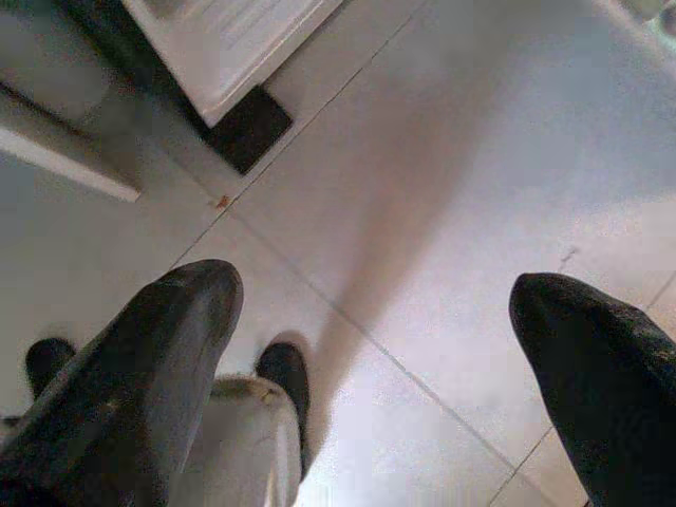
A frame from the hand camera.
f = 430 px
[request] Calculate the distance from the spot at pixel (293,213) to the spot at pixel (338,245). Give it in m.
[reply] 0.080
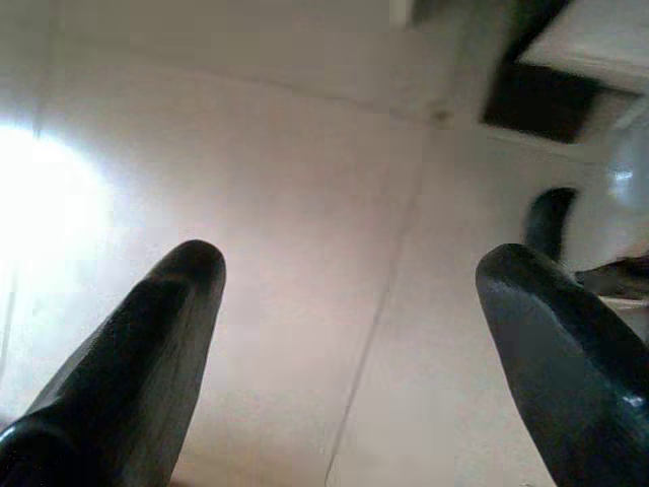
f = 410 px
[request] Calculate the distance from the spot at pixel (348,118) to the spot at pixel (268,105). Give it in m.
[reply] 0.108
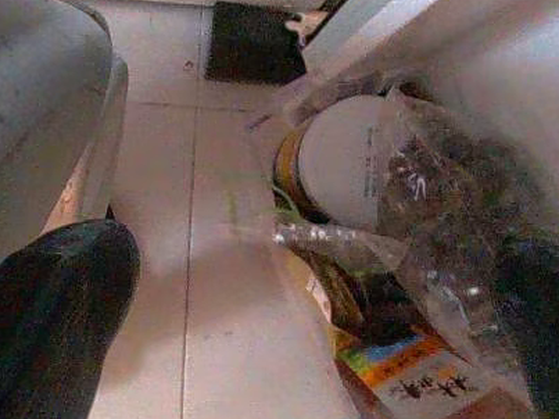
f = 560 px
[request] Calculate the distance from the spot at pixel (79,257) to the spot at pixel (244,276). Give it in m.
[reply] 0.483
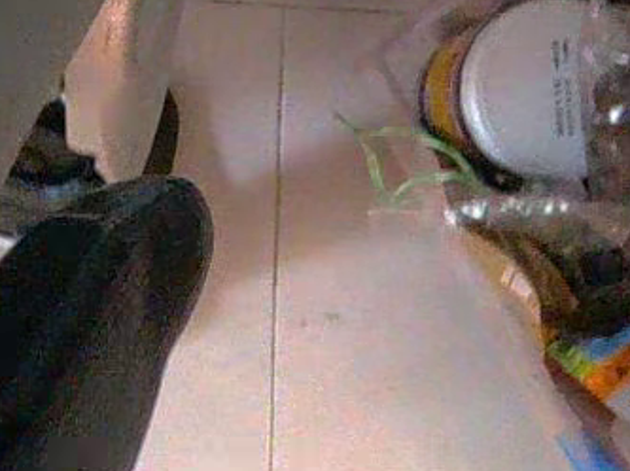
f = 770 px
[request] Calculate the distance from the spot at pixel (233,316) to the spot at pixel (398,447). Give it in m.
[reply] 0.151
